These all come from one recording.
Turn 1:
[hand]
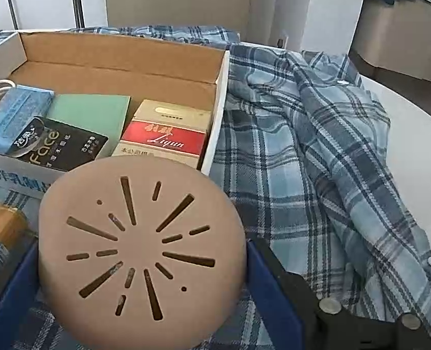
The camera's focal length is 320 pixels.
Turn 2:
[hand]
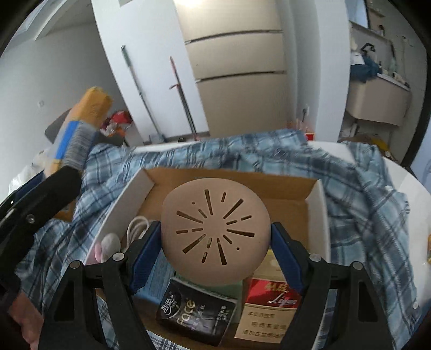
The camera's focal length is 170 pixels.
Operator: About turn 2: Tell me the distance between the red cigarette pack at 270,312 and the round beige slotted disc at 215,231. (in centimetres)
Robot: ~8.6 centimetres
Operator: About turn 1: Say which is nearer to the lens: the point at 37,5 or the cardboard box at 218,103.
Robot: the cardboard box at 218,103
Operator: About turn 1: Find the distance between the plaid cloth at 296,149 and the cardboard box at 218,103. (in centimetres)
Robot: ~7.2 centimetres
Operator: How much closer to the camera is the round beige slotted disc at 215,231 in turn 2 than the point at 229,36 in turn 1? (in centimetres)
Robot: 30.2 centimetres
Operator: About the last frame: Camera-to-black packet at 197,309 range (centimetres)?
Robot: ~10.6 centimetres
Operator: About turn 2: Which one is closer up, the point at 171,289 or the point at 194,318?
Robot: the point at 194,318
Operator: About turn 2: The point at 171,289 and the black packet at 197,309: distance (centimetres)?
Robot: ~3.0 centimetres
